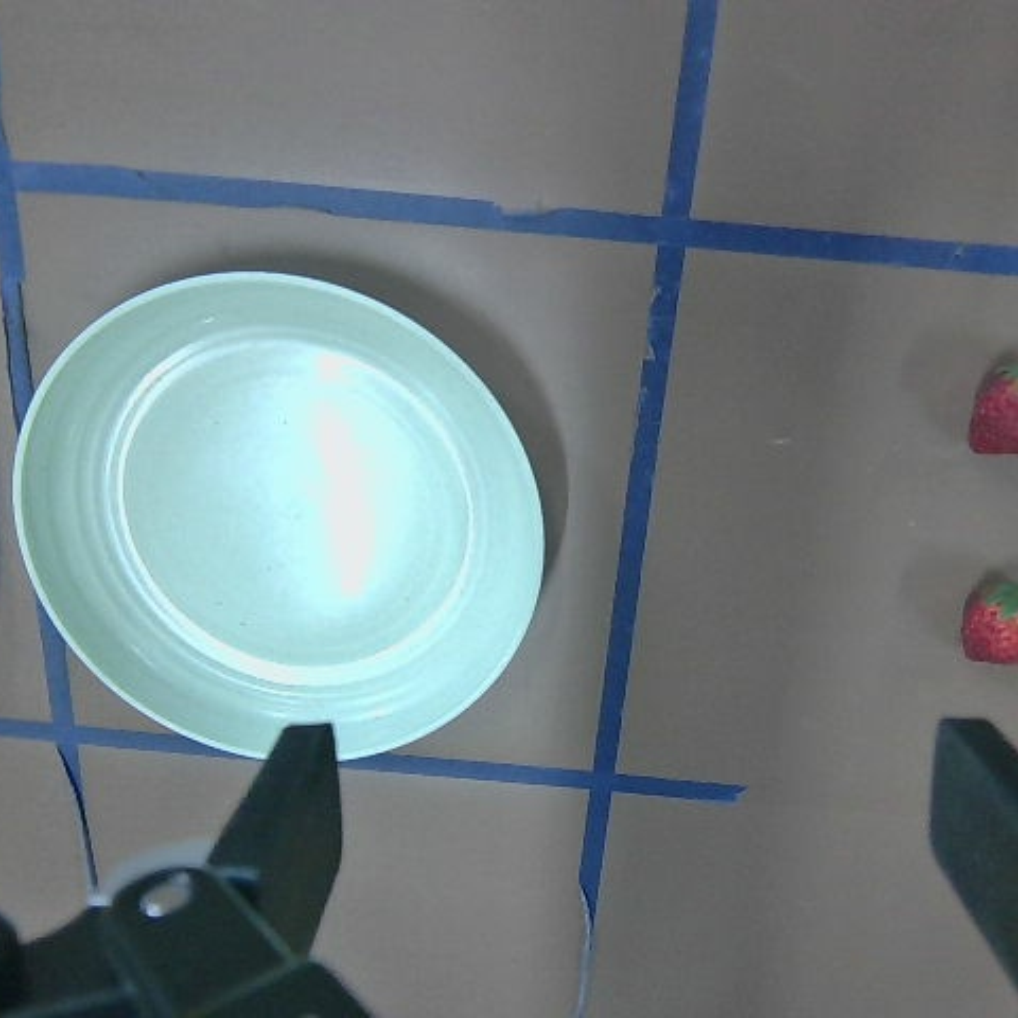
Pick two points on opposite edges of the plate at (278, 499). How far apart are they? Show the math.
Physical span ≈ 19.4 cm
Edge pixels: (15, 516), (539, 516)
Span in pixels = 539 − 15 = 524 px
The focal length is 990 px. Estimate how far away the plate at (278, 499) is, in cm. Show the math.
Depth = focal length × physical span ÷ span in pixels = 990 × 19.4 ÷ 524 = 36.7 cm
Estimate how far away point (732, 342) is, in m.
0.361
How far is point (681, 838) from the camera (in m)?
0.446
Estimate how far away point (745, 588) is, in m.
0.397
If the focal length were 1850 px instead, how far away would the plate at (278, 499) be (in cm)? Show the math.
Depth = focal length × physical span ÷ span in pixels = 1850 × 19.4 ÷ 524 = 68.5 cm
